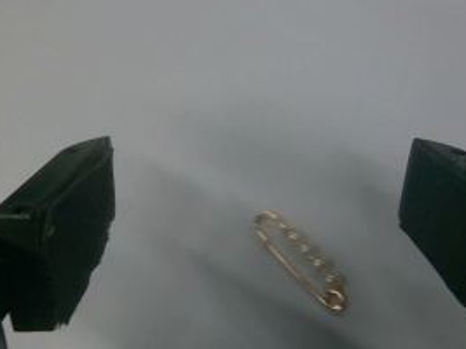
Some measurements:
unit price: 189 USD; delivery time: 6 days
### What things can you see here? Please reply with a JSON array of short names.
["gold-coloured pin with small beads", "left dark gripper jaw", "right dark gripper jaw", "pale grey surface"]

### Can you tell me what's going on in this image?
A gold-coloured pin with a row of small beads or stones lies on a plain pale surface between two dark gripper jaws.

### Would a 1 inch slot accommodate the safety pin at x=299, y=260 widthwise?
yes

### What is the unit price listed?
The unit price is 189 USD.

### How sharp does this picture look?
Slightly blurry and grainy

